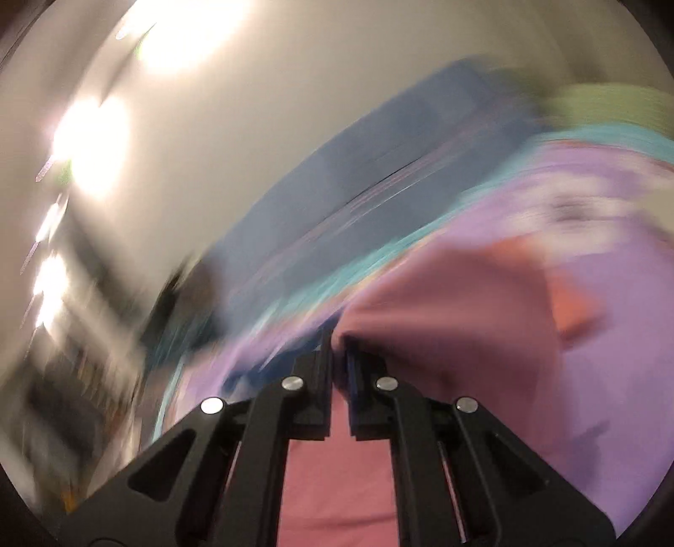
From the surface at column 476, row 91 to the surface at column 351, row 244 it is 76.7 centimetres.
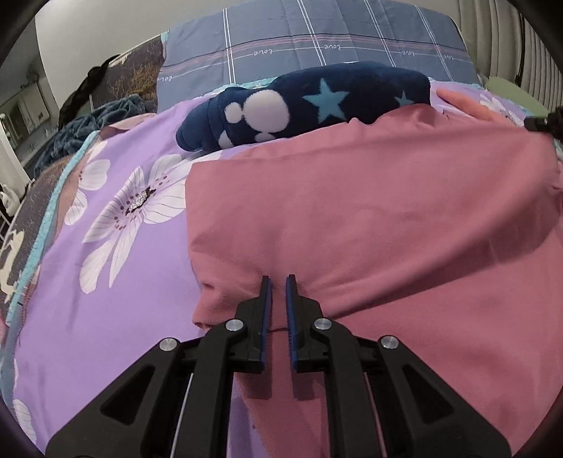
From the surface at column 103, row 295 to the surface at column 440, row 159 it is 33.6 centimetres.
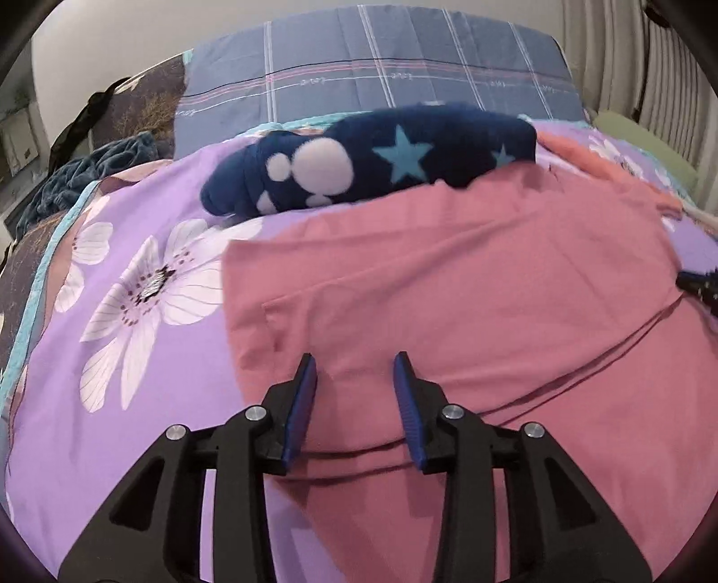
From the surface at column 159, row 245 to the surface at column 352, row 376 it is 29.4 centimetres.
